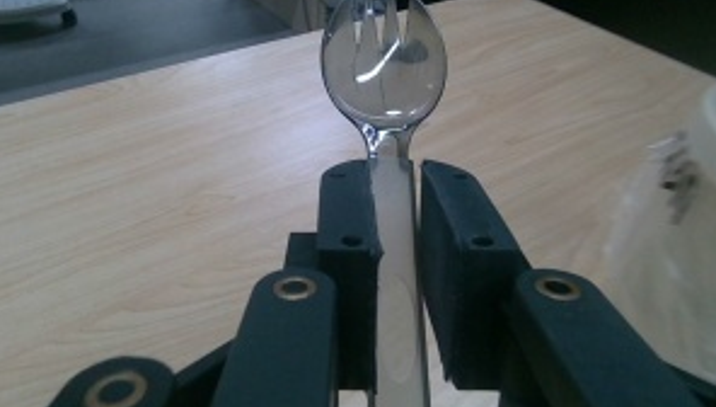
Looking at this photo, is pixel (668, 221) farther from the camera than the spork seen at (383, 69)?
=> yes
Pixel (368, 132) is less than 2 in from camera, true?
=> no
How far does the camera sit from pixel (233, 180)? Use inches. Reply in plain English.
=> Relative to the camera, pixel (233, 180) sits at a depth of 13.8 in.
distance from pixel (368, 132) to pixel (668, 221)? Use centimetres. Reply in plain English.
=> The direct distance between pixel (368, 132) and pixel (668, 221) works out to 15.6 cm.
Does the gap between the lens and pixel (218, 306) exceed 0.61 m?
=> no
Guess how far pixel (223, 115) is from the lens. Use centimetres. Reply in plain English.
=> Measured from the camera, pixel (223, 115) is 40.5 cm away.
